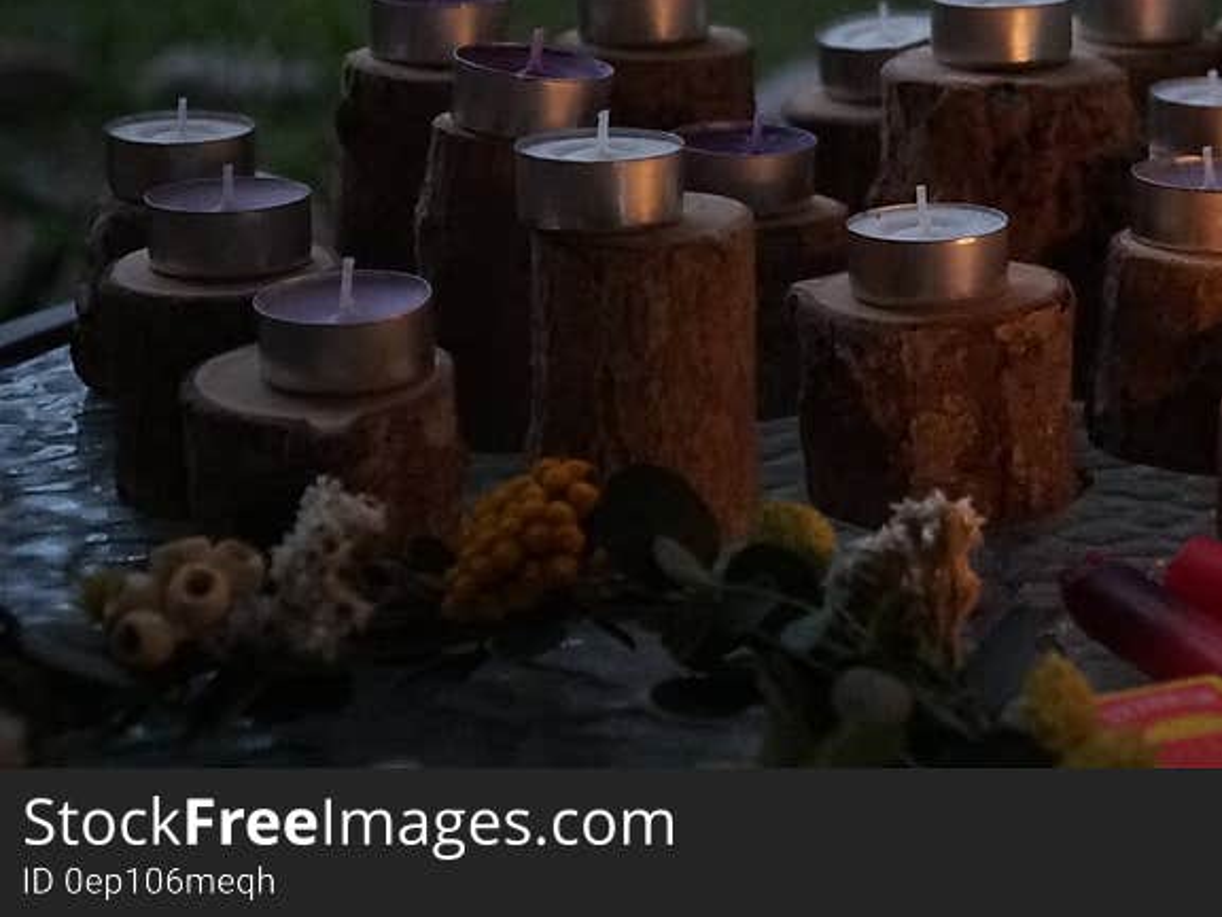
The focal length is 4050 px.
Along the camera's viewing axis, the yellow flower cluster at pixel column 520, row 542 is 83.8 cm out.
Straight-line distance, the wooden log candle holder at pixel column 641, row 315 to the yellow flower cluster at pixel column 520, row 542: 8.0 cm.
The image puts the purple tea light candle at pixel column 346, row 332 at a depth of 87.3 cm.
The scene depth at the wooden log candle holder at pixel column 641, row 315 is 90.0 cm.
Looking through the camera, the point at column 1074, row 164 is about 100.0 cm away.
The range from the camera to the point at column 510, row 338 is 97.5 cm.
